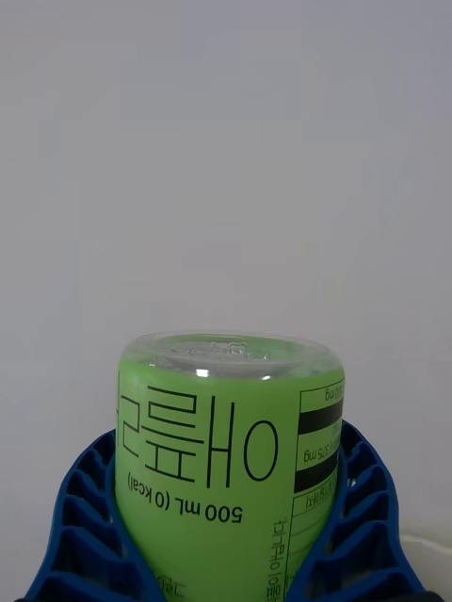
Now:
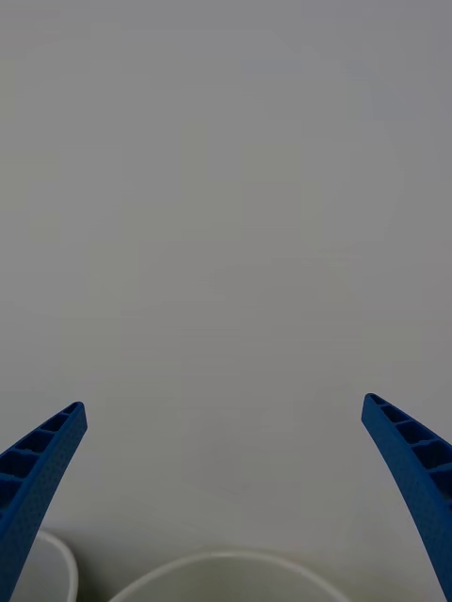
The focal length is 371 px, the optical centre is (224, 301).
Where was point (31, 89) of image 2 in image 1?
[80, 157]
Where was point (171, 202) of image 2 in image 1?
[235, 236]
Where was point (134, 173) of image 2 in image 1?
[193, 216]
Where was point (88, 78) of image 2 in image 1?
[129, 135]
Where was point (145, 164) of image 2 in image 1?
[202, 205]
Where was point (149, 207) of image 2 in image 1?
[214, 245]
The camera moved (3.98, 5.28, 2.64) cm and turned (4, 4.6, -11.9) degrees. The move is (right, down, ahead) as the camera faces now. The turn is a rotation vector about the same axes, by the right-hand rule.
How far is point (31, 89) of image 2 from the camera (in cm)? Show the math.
Match in image 1: (80, 157)
Lens distortion: small
Without the rotation = (80, 157) rotated by (-4, -4.6, 11.9) degrees = (80, 152)
Parallax in y = 152 - 89 = 63 px
Pixels from centre = 152 - 301 = -149 px
Depth = (focal length * move down - pixels from centre * move ahead) / parallax = (371 * 5.28 - (-149) * 2.64) / 63 = (1958.88 - (-393.36)) / 63 = 2352.24 / 63 = 37.3 cm
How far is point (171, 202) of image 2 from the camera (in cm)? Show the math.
Match in image 1: (235, 236)
Lens distortion: small
Without the rotation = (235, 236) rotated by (-4, -4.6, 11.9) degrees = (216, 263)
Parallax in y = 263 - 202 = 61 px
Pixels from centre = 263 - 301 = -38 px
Depth = (focal length * move down - pixels from centre * move ahead) / parallax = (371 * 5.28 - (-38) * 2.64) / 61 = (1958.88 - (-100.32)) / 61 = 2059.2 / 61 = 33.8 cm
